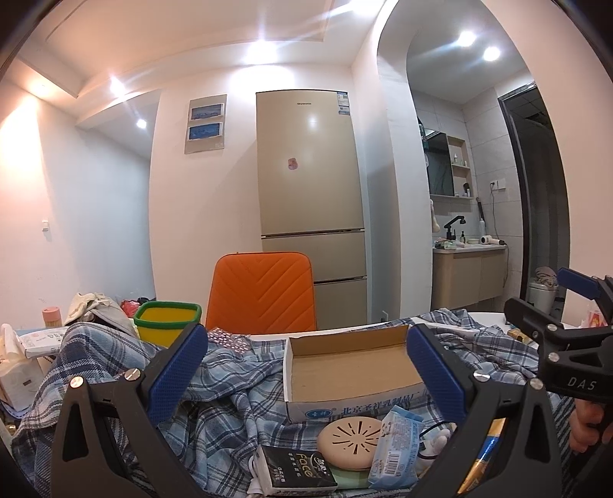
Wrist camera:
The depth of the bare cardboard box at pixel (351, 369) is 35 cm.
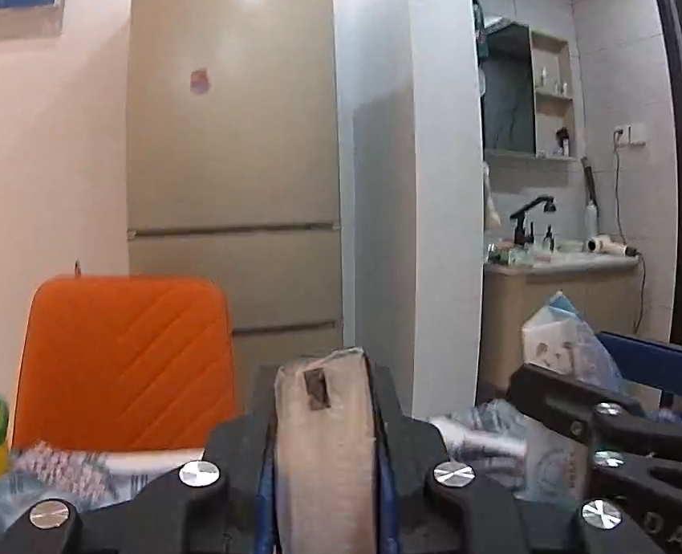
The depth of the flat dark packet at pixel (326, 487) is 8 cm.
